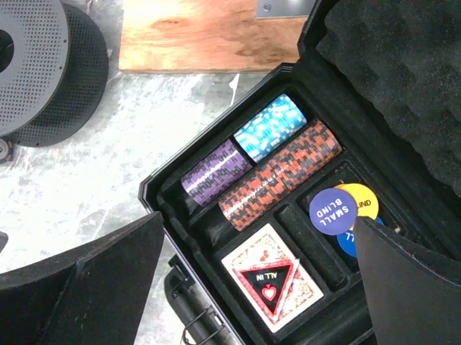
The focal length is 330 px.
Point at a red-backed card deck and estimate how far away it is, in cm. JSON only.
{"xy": [280, 289], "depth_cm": 32.7}
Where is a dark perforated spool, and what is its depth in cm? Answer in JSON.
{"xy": [30, 98], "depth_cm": 35.7}
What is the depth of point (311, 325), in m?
0.332
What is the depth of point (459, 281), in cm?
7.3
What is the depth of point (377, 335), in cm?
11.7
